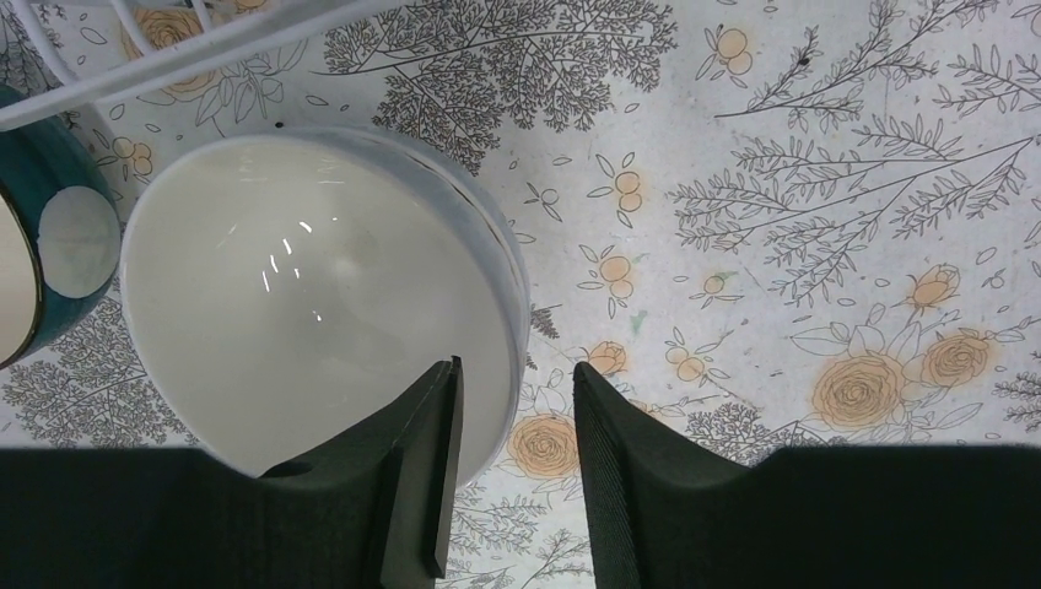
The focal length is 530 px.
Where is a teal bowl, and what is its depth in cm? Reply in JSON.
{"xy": [59, 221], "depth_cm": 18.1}
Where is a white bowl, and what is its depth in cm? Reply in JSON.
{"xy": [323, 270], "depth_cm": 19.3}
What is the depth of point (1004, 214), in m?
0.21
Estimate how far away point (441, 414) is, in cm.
11.0
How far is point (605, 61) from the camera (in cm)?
19.5
